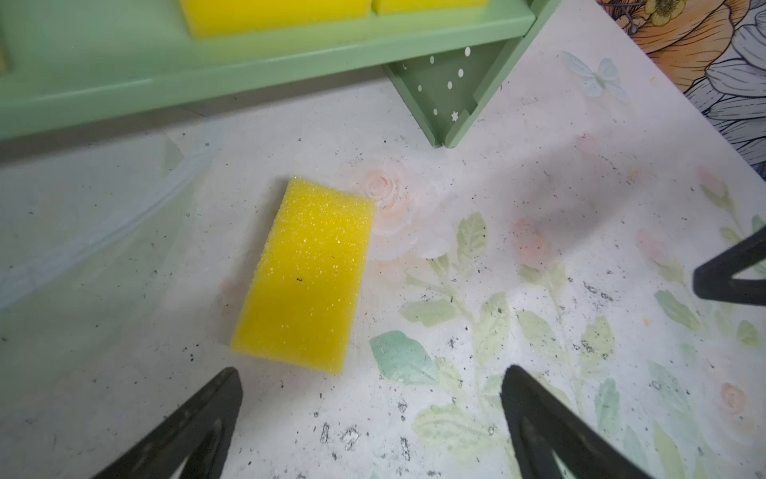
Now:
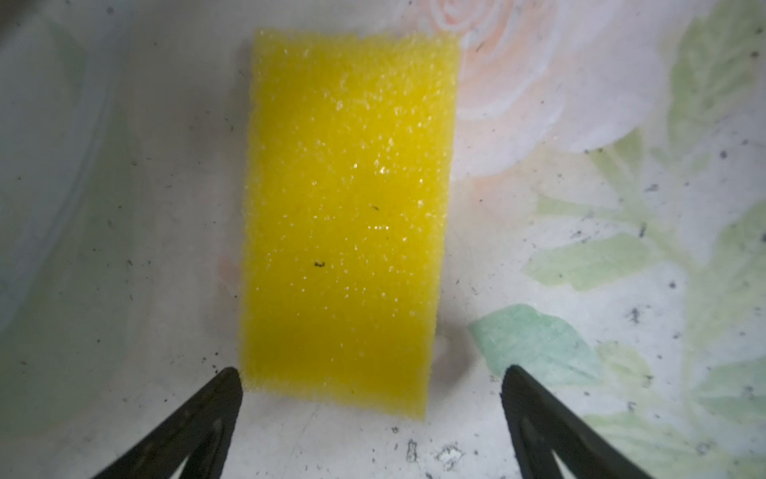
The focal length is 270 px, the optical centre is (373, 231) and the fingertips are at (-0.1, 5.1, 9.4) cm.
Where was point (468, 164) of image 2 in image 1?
[375, 254]
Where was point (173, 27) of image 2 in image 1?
[241, 160]
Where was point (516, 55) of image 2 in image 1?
[399, 214]
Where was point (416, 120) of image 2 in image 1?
[355, 225]
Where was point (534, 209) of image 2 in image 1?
[405, 281]
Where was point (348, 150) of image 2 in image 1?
[324, 230]
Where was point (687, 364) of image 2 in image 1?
[477, 374]
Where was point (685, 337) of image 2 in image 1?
[474, 358]
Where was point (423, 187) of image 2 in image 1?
[355, 252]
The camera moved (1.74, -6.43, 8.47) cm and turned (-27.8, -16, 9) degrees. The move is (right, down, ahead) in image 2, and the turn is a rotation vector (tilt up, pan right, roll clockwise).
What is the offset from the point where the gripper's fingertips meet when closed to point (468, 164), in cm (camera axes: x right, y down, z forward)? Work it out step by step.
Match in image 1: (375, 254)
Lens distortion: small, but non-square pixels can throw off triangulation
Depth by eye ≈ 10.5 cm
Right of the camera ≈ 3.7 cm
Down from the camera ≈ -2.4 cm
From the fingertips = (right, down, depth) − fingertips = (3.7, -2.4, 10.5) − (-0.1, 5.1, 9.4) = (3.8, -7.5, 1.1) cm
Is that point where the fingertips would close? no
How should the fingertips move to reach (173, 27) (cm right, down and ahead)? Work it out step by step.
Match in image 1: (241, 160)
Lens distortion: small
With the camera's turn undone = (241, 160) rotated by (27.8, 16, -9) degrees = (283, 26)
Disparity in x = 283 − 173 = 110 px
Pixels from centre = 283 − 373 = -90 px
Depth = (focal length × move right − pixels from centre × move ahead) ÷ disparity = (270 × 1.74 − (-90) × 8.47) ÷ 110 = (469.8 − (-762.3)) ÷ 110 = 1232.1 ÷ 110 = 11.2 cm
Right of the camera ≈ -8.3 cm
Down from the camera ≈ -7.9 cm
From the fingertips = (right, down, depth) − fingertips = (-8.3, -7.9, 11.2) − (-0.1, 5.1, 9.4) = (-8.2, -13.0, 1.8) cm
Is that point where the fingertips would close? no
